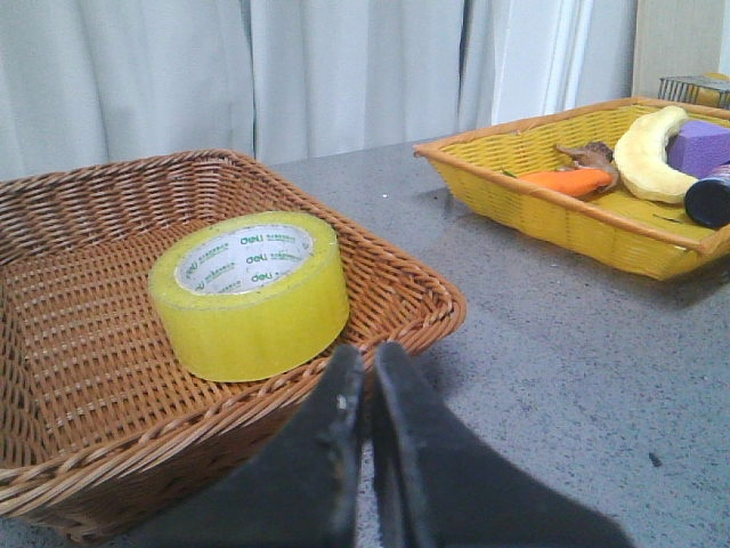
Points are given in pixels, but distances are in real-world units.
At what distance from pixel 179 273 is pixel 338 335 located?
9.8 cm

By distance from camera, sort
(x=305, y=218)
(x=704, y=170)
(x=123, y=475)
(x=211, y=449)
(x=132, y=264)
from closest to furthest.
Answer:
(x=123, y=475) < (x=211, y=449) < (x=305, y=218) < (x=132, y=264) < (x=704, y=170)

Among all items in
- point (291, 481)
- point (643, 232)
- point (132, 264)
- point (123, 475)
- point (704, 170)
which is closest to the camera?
point (291, 481)

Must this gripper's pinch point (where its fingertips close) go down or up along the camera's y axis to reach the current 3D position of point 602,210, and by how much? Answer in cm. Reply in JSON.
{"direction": "up", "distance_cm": 6.3}

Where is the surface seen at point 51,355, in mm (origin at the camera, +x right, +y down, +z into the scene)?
(-188, 62, 339)

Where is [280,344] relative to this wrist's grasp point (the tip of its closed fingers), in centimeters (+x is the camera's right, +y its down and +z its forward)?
(-4.5, 1.7, 18.4)

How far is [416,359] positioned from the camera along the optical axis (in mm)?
361

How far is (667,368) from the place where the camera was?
357mm

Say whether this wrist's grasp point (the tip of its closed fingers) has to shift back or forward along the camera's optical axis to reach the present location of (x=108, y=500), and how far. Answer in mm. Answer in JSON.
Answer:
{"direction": "forward", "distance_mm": 105}

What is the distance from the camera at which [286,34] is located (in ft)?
2.14

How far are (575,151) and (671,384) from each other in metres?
0.37

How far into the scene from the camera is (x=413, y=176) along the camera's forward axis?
686 millimetres

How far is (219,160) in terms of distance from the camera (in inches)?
20.24

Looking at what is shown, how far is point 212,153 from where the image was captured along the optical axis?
1.684 ft

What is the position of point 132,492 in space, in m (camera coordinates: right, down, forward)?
(-0.092, 0.095, 0.225)

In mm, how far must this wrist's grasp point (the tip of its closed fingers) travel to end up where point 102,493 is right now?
147

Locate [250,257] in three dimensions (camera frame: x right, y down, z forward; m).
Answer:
(-0.075, 0.004, 0.367)

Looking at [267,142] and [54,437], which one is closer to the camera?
[54,437]

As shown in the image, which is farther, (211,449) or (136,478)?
(211,449)

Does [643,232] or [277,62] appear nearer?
[643,232]

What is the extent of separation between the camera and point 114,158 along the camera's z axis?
0.62 m

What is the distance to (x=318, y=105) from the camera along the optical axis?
733mm

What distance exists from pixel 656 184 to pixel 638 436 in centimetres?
35.7

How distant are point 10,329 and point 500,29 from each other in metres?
0.76

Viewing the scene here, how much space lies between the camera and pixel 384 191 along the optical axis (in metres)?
0.64

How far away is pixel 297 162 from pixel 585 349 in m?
0.46

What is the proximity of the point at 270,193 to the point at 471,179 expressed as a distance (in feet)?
0.60
